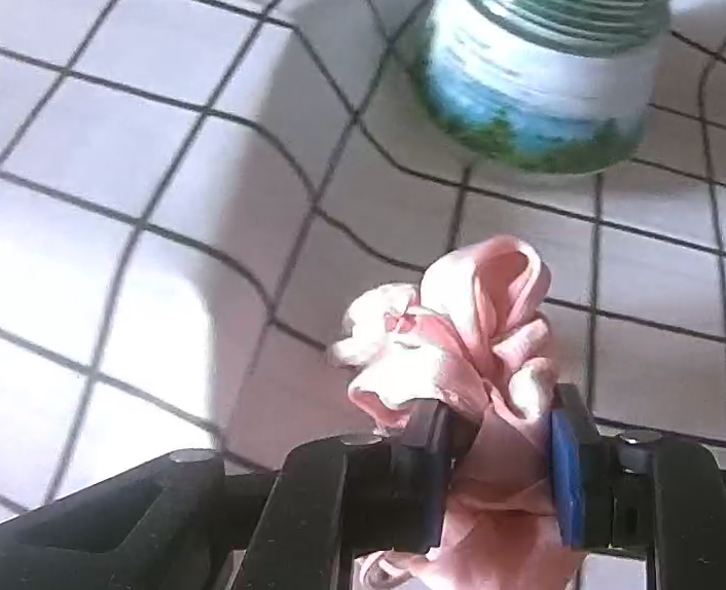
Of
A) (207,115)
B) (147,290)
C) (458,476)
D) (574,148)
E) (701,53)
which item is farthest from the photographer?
(701,53)

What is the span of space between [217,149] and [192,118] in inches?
0.53

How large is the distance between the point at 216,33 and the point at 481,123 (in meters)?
0.090

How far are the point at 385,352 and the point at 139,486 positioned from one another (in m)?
0.062

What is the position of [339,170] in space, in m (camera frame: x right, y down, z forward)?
(-0.008, -0.039, 0.242)

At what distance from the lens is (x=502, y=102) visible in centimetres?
23.3

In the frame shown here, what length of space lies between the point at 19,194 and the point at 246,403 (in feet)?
0.281

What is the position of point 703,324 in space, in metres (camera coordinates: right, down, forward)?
(0.113, 0.011, 0.238)

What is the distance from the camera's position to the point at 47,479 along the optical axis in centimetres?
18.4

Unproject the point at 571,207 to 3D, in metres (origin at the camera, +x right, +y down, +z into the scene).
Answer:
(0.073, -0.031, 0.263)

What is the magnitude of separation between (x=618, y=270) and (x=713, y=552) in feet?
0.617

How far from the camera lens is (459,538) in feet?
0.415

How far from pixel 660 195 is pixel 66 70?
212 millimetres

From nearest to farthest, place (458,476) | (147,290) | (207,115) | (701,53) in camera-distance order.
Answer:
(458,476)
(147,290)
(207,115)
(701,53)

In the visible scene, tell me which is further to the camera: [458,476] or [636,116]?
[636,116]

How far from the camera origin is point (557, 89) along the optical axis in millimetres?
225

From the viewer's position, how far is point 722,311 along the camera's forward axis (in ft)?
0.793

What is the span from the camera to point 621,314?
0.784 feet

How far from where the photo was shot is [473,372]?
13.6cm

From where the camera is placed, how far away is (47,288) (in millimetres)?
193

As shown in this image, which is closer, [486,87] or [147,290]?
[147,290]

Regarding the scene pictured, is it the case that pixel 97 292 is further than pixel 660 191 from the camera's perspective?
No

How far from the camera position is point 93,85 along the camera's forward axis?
21.5cm
